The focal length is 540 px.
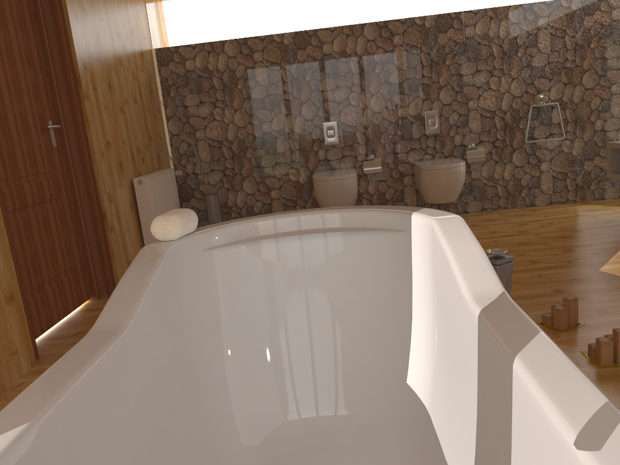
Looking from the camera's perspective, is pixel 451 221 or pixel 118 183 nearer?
pixel 451 221

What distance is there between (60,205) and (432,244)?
2536mm

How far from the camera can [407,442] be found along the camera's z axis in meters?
1.48

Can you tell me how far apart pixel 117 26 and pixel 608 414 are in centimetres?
407

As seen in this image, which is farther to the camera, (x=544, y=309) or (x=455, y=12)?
(x=455, y=12)

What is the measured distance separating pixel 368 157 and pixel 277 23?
4.51 feet

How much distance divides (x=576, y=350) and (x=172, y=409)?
1.56m

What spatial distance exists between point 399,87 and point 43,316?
326 cm

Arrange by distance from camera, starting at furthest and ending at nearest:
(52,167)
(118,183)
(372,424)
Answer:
1. (118,183)
2. (52,167)
3. (372,424)

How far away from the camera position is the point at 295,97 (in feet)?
15.3

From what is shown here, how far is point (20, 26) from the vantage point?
2.94 meters

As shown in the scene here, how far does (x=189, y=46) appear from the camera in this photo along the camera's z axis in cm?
460

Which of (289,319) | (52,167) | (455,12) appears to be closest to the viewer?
(289,319)

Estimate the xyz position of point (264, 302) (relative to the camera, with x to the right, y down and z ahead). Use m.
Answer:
(-0.14, 0.22, 1.69)

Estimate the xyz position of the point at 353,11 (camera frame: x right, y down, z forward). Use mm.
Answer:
(362, -1844, 4485)

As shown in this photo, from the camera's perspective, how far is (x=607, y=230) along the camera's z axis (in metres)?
3.72

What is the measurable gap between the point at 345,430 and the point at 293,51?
3.66 m

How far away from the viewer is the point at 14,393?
87.9 inches

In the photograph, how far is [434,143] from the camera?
4689 millimetres

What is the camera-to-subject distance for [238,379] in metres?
1.61

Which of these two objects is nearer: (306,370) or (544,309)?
(306,370)

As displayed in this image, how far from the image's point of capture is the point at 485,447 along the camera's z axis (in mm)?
969

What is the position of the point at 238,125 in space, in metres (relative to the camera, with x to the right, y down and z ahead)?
(-0.63, -0.95, 4.72)
